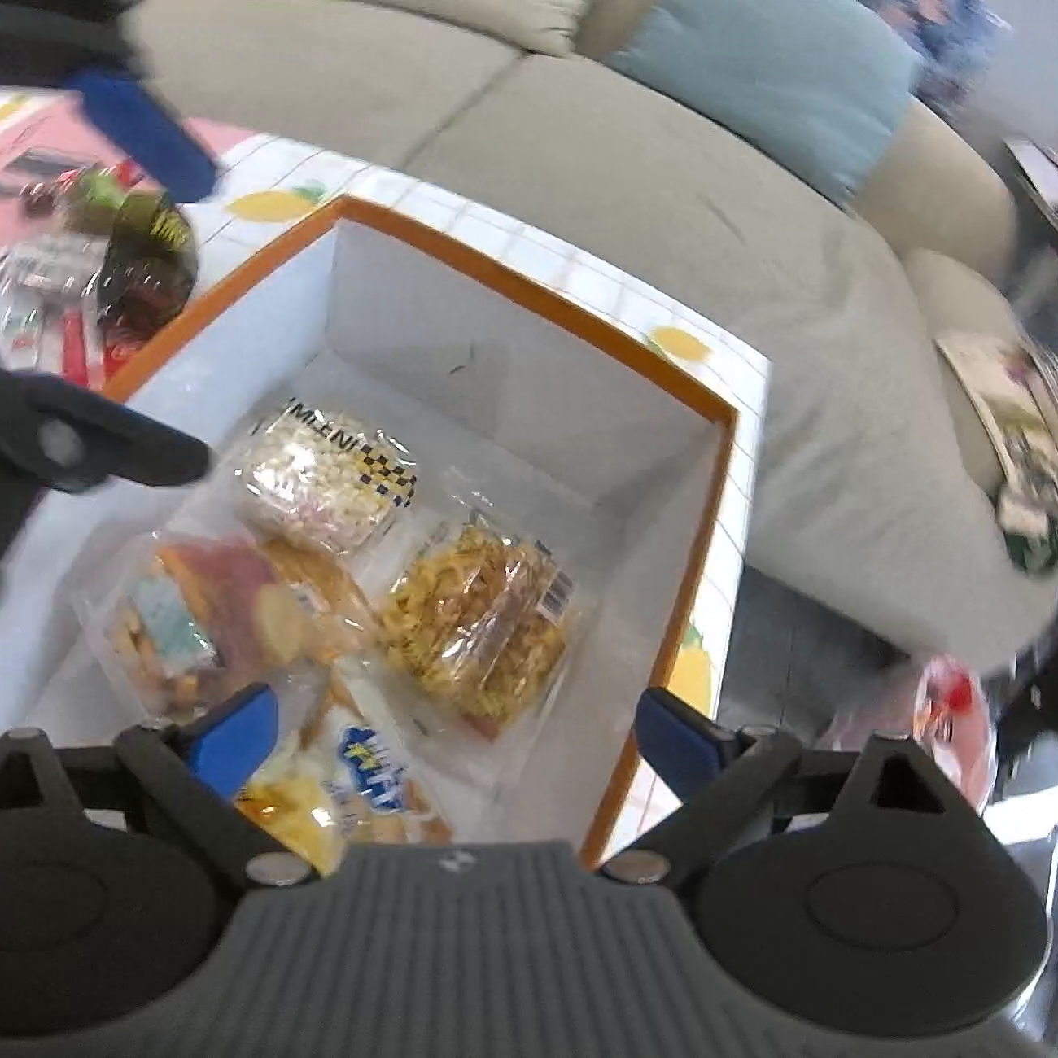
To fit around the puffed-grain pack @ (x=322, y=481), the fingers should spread 83 millimetres.
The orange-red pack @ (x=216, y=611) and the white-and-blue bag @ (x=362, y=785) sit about 84 millimetres from each other.
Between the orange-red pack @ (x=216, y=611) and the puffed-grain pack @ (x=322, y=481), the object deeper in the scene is the puffed-grain pack.
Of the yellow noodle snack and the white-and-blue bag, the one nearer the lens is the white-and-blue bag.
